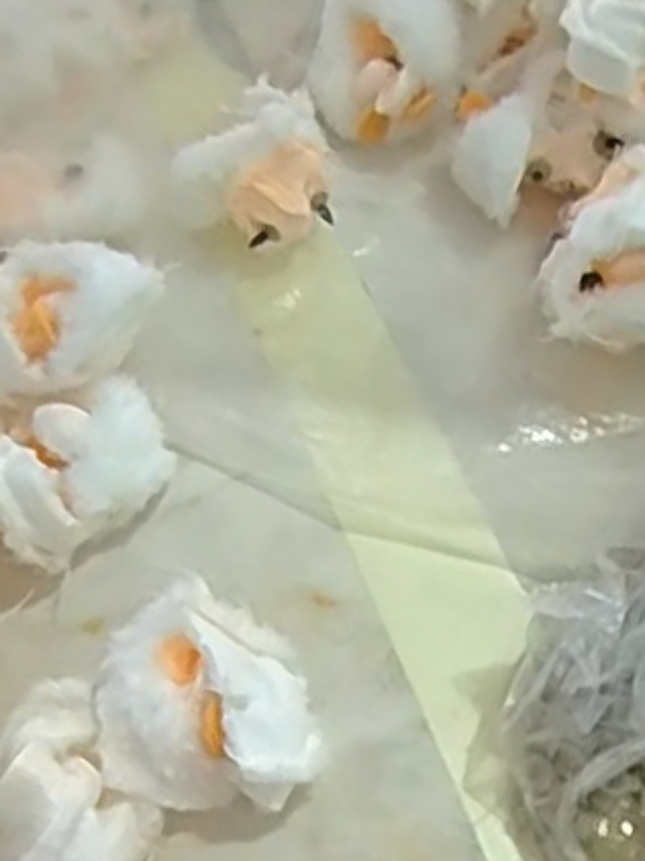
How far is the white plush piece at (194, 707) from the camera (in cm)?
31.3
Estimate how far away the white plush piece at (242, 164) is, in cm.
40.9
